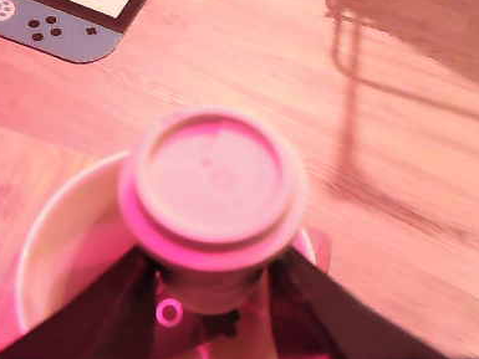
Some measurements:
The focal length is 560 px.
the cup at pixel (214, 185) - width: 32 millimeters
